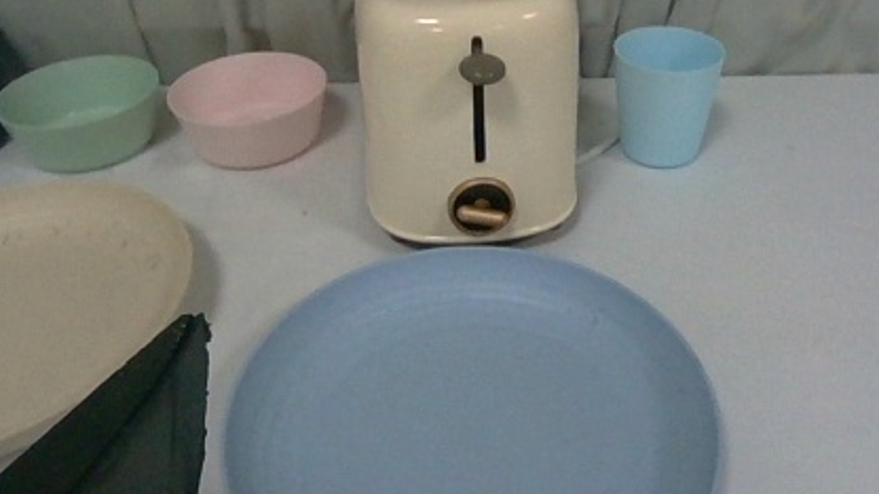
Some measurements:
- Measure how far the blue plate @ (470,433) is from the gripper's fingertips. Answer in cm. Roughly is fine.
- 32 cm.
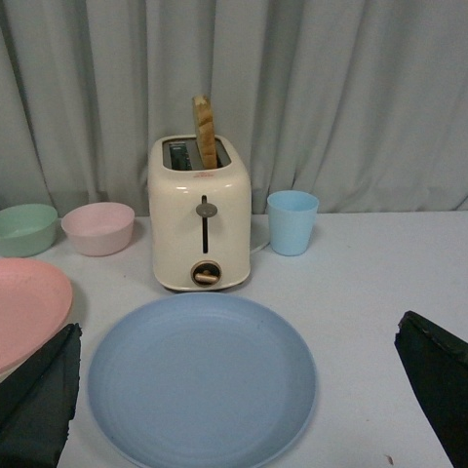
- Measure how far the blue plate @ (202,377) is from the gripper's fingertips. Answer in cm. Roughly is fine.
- 32 cm.
